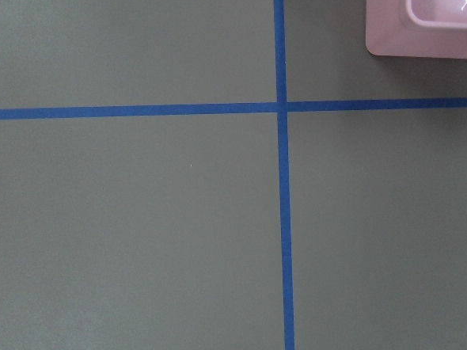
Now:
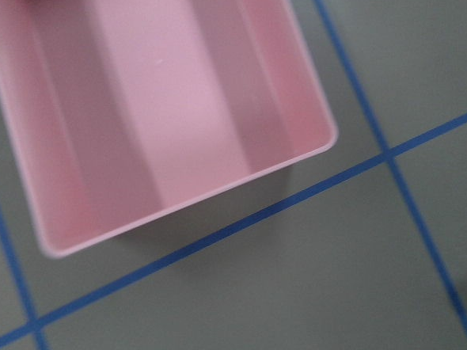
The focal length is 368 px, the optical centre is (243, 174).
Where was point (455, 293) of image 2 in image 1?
out of view
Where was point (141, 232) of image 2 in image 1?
[406, 66]
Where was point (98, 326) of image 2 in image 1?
[335, 134]
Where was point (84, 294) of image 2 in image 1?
[334, 100]
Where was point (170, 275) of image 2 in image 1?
[415, 117]
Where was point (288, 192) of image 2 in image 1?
out of view
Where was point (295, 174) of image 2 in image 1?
out of view
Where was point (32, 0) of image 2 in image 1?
out of view
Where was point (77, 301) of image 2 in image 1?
[325, 103]
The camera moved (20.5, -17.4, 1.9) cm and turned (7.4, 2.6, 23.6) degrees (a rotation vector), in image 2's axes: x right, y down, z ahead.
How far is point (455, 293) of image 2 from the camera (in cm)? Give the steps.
In image 1: out of view, so can't triangulate
Depth by eye ~ 39.5 cm
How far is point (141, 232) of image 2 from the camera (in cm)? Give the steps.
In image 1: (406, 66)
Lens distortion: small
Corrected for the turn = (406, 66) rotated by (-7.4, -2.6, -23.6) degrees = (337, 67)
Parallax in x = 337 - 141 = 196 px
Pixels from centre = 337 - 243 = 94 px
Depth = (focal length * move right - pixels from centre * move ahead) / parallax = (368 * 20.5 - 94 * 1.9) / 196 = (7544 - 178.6) / 196 = 7365.4 / 196 = 37.6 cm
